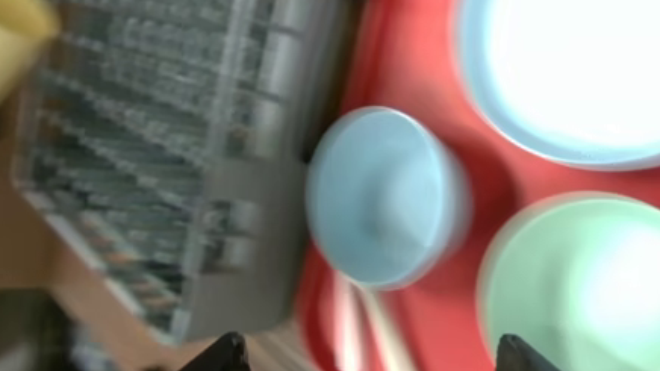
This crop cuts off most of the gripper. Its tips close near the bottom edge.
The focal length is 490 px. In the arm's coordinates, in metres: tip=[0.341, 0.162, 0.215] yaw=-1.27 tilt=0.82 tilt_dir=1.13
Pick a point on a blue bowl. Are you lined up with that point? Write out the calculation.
Blue bowl: pixel (386, 180)
Going straight down, the gripper lands at: (623, 268)
Error right in the picture ≈ -0.163 m
Error up in the picture ≈ 0.056 m
Picture right, in the arm's axes = (cos(yaw), sin(yaw)) = (cos(-1.27), sin(-1.27)) = (0.296, -0.955)
Picture up, in the arm's axes = (-sin(yaw), cos(yaw)) = (0.955, 0.296)
Move = error right × picture right + error up × picture up = -0.163 × (0.296, -0.955) + 0.056 × (0.955, 0.296) = (0.005, 0.172) m
New position = tip + move = (0.341, 0.162) + (0.005, 0.172) = (0.346, 0.334) m
Length of the move = √(0.005² + 0.172²) = 0.172 m
Lined up (within 0.02 m)? 0.172 ≥ 0.02, so no
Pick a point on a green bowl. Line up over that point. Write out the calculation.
Green bowl: pixel (609, 285)
Going straight down, the gripper lands at: (623, 268)
Error right in the picture ≈ -0.007 m
Error up in the picture ≈ -0.009 m
Picture right, in the arm's axes = (cos(yaw), sin(yaw)) = (cos(-1.27), sin(-1.27)) = (0.296, -0.955)
Picture up, in the arm's axes = (-sin(yaw), cos(yaw)) = (0.955, 0.296)
Move = error right × picture right + error up × picture up = -0.007 × (0.296, -0.955) + (-0.009) × (0.955, 0.296) = (-0.011, 0.004) m
New position = tip + move = (0.341, 0.162) + (-0.011, 0.004) = (0.330, 0.166) m
Length of the move = √((-0.011)² + 0.004²) = 0.012 m
Lined up before the move (within 0.02 m)? 0.012 < 0.02, so yes
